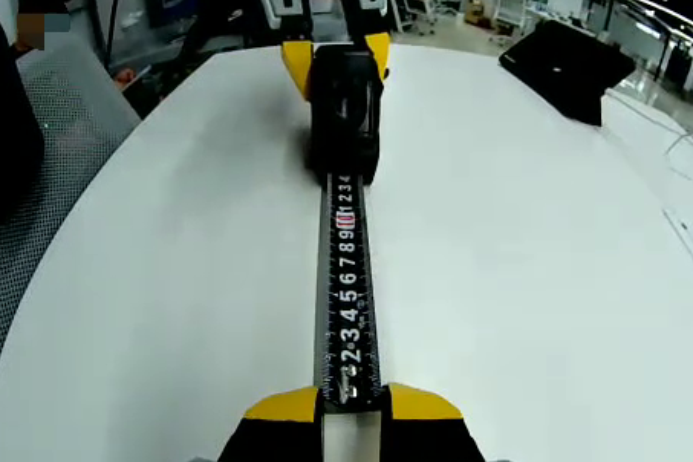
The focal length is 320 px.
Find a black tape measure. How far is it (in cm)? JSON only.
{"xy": [352, 369], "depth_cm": 12.3}
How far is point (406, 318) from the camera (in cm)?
15.6
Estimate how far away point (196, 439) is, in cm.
10.7
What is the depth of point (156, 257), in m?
0.176
